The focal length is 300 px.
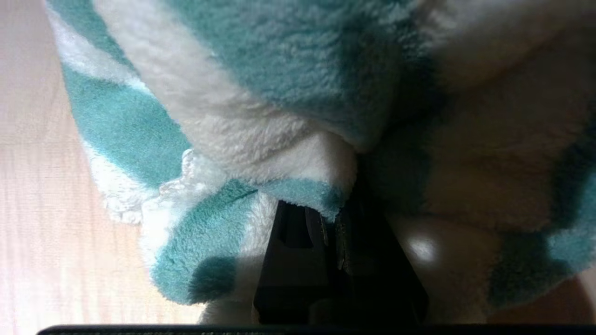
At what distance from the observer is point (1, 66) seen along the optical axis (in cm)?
18.6

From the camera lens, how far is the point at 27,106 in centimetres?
18.2

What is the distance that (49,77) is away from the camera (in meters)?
0.178

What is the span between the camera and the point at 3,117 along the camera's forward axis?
0.611 ft

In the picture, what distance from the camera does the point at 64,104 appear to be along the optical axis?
176 mm

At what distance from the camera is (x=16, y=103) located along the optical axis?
184 millimetres
